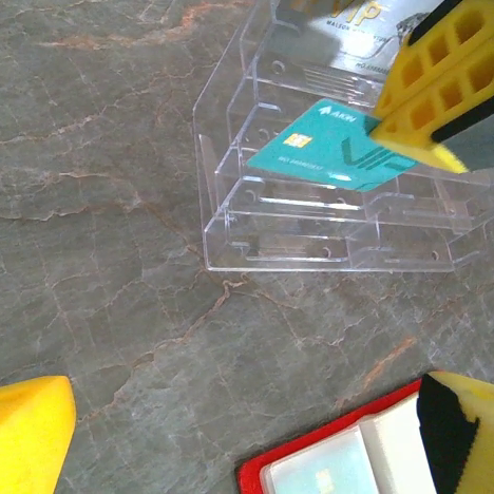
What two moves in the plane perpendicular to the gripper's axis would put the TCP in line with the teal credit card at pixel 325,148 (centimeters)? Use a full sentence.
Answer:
The sideways and vertical offset from the gripper's axis to the teal credit card at pixel 325,148 is 3.7cm to the right and 2.8cm up.
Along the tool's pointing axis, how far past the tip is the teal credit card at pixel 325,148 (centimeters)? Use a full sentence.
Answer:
Counting only the direction the gripper points, the teal credit card at pixel 325,148 is ahead of the jaw tips by 12.1cm.
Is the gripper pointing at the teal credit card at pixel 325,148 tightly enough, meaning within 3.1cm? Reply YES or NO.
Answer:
NO
